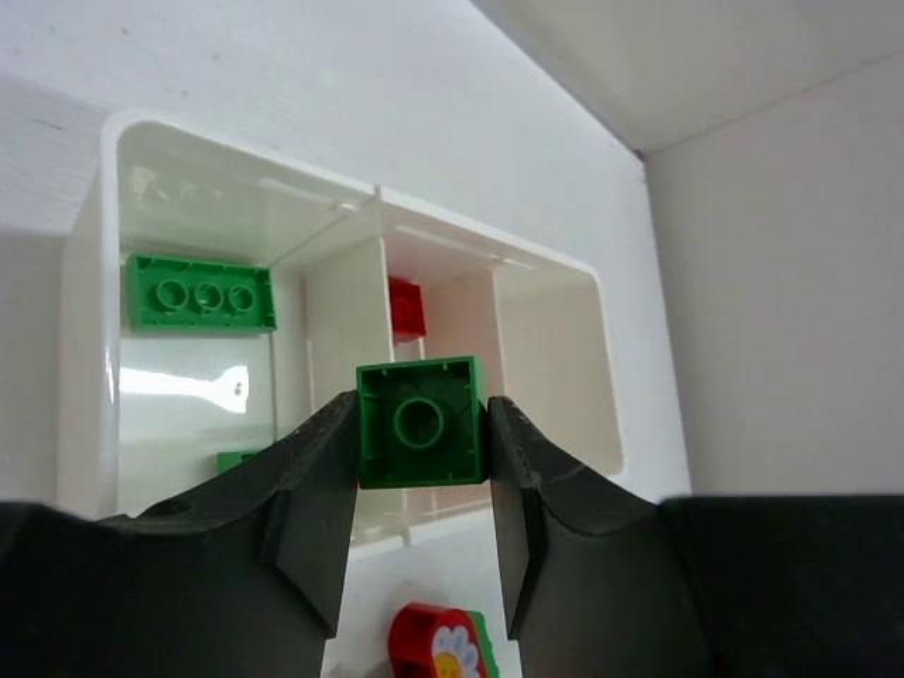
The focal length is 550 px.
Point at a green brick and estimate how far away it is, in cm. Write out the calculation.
Location: (425, 406)
Endpoints: (421, 360), (423, 484)
Size in pixels = √((423 − 421)² + (484 − 360)²) = 124 px
Real size ≈ 3.2 cm
Distance = focal length × real size ÷ size in pixels = 550 × 3.2 ÷ 124 = 14.2 cm
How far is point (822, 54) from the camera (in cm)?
64.0
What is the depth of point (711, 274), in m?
0.758
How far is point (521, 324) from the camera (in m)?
0.401
